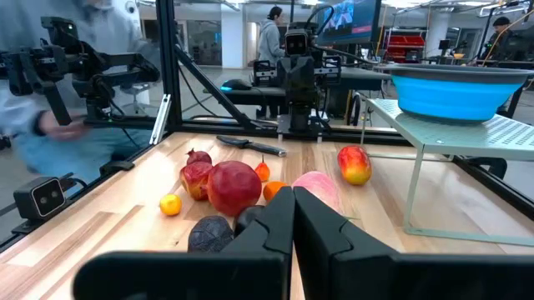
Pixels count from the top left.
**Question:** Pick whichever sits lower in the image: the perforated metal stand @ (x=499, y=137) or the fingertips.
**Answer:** the fingertips

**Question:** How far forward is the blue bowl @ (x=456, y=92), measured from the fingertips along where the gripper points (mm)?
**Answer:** 288 mm

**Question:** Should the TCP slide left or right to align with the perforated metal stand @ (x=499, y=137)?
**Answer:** right

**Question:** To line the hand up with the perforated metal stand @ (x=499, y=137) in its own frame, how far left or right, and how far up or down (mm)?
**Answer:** right by 302 mm, then down by 54 mm

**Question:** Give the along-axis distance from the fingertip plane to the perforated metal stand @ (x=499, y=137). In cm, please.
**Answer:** 25.3 cm

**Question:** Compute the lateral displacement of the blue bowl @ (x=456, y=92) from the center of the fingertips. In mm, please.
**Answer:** right by 254 mm

